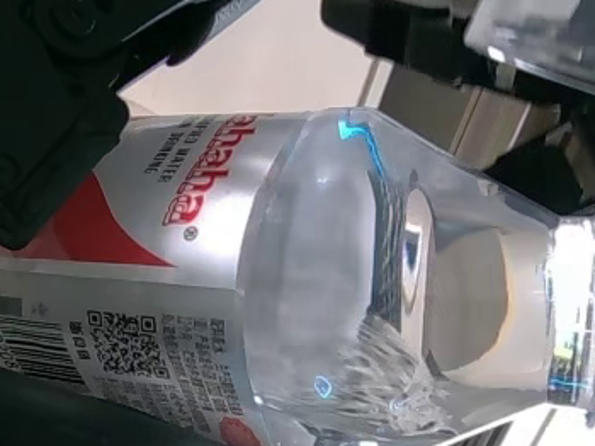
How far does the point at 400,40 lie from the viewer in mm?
319

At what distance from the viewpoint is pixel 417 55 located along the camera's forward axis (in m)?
0.315

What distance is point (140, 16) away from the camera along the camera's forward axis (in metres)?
0.088

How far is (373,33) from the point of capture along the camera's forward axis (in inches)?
12.75

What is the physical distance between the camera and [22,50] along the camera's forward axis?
0.261 feet
